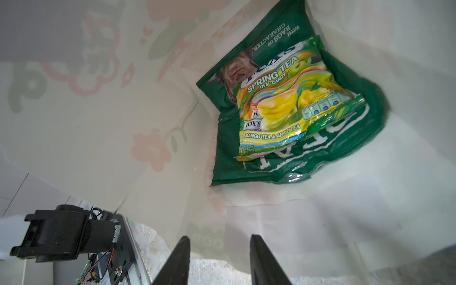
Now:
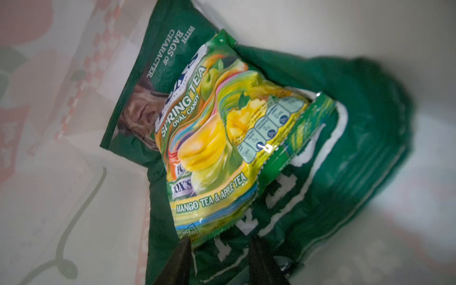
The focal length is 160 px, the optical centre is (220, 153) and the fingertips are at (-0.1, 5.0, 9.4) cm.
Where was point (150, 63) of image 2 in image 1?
[258, 40]
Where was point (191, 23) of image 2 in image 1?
[298, 23]
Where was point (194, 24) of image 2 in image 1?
[300, 25]
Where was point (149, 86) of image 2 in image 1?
[251, 56]
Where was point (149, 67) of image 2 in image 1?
[256, 43]
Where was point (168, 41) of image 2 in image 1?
[278, 31]
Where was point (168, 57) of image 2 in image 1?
[273, 41]
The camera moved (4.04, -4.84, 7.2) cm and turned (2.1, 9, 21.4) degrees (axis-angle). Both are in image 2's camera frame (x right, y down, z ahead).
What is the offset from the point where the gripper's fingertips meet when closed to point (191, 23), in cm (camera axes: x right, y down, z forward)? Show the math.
Same point in image 1: (298, 23)
Lens distortion: small, but non-square pixels can throw off triangulation
Depth ≈ 13.3 cm
Right of the camera ≈ -2.4 cm
Down from the camera ≈ -10.2 cm
From the fingertips = (right, down, depth) - fingertips = (-2.4, -10.2, 13.3) - (-0.1, 5.0, 9.4) = (-2.3, -15.2, 3.9) cm
Between the fingers? no
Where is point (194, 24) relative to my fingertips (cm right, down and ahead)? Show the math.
Same point in image 1: (300, 25)
Lens distortion: small, but non-square pixels can throw off triangulation
Depth ≈ 13.4 cm
Right of the camera ≈ -2.1 cm
Down from the camera ≈ -10.2 cm
From the fingertips = (right, down, depth) - fingertips = (-2.1, -10.2, 13.4) - (-0.1, 5.0, 9.4) = (-2.0, -15.2, 4.0) cm
Between the fingers? no
